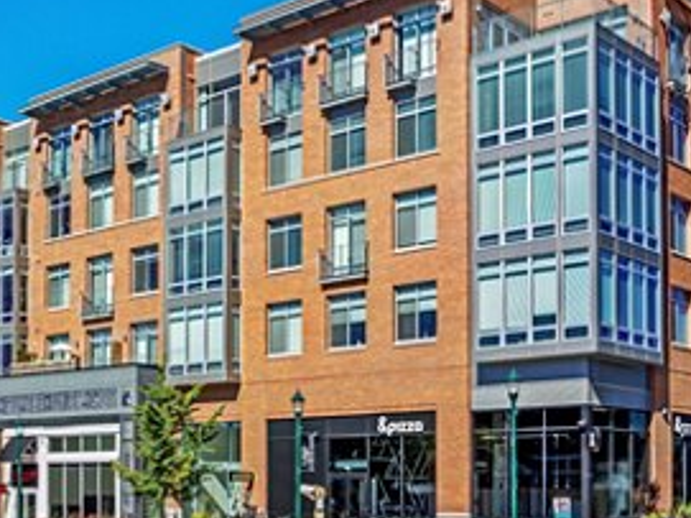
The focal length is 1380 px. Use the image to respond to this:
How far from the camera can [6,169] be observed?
6283cm

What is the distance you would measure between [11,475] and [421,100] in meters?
25.0

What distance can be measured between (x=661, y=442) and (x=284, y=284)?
45.2 feet

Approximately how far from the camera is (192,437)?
3990 centimetres

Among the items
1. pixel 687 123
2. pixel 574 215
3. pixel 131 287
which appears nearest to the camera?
pixel 574 215

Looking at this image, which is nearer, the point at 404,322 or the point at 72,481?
the point at 404,322

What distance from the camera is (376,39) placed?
4490 centimetres

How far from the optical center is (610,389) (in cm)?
3955

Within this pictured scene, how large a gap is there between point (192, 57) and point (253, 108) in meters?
5.66

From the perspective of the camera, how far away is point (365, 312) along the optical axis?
146ft

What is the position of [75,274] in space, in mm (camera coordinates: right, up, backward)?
(-11128, -634, -57247)

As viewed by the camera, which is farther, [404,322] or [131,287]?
[131,287]

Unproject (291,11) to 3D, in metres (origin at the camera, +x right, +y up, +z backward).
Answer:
(-1.80, 8.35, -46.85)

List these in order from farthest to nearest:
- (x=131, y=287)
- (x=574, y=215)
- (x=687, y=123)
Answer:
(x=131, y=287)
(x=687, y=123)
(x=574, y=215)

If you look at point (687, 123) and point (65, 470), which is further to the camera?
point (65, 470)

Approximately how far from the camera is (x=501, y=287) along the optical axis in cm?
4063

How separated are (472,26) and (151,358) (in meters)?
19.2

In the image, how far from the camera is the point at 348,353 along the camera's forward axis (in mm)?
44719

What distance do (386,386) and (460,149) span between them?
25.6 ft

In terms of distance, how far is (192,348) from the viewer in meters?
50.2

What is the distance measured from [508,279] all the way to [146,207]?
62.4 ft

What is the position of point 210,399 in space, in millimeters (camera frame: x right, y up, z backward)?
(-4841, -5032, -49610)

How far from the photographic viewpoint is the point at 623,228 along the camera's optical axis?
40.2 metres
